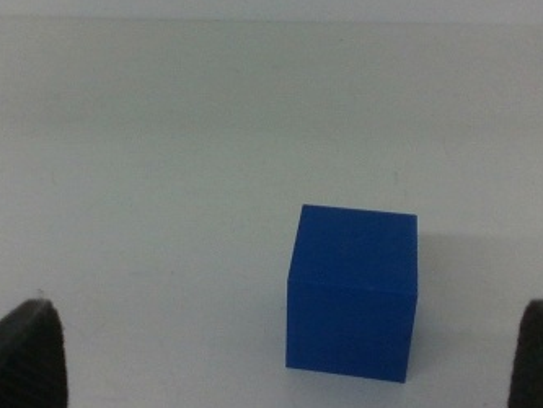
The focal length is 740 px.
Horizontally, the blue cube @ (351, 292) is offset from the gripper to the right.
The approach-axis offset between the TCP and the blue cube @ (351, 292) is 5.6 in.
